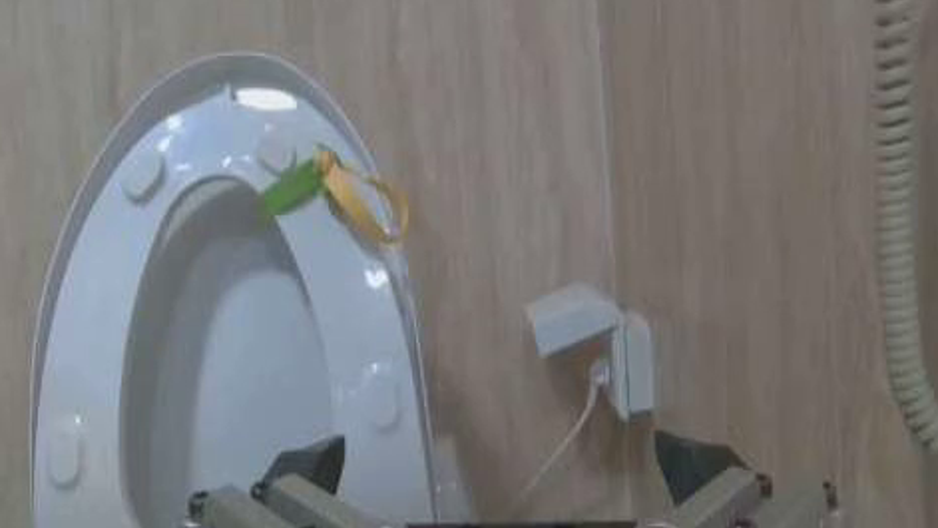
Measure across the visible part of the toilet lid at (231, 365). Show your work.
Real size ≈ 36.5 cm
Endpoints: (35, 388), (416, 344)
Apparent size = sqrt((416 - 35)^2 + (388 - 344)^2) = 384 px
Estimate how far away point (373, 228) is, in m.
0.60
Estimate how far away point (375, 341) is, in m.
0.61
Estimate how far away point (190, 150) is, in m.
0.64
